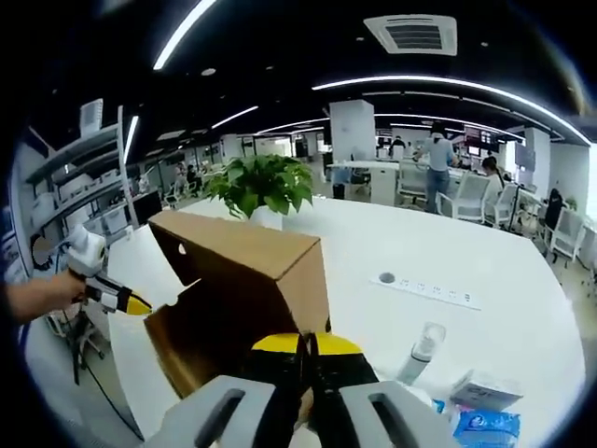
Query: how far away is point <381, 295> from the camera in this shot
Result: 0.40 m.
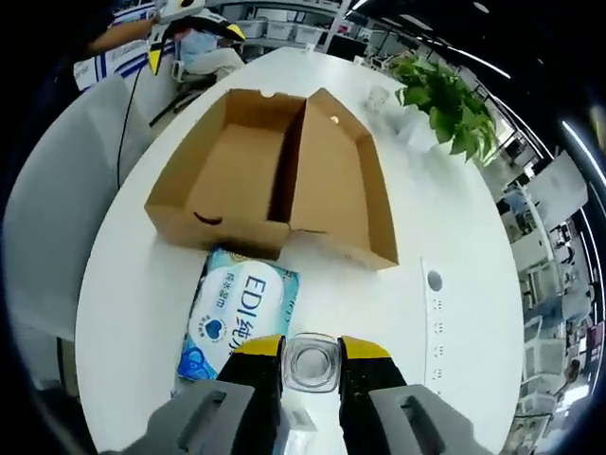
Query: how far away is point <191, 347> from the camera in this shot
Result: 0.13 m.
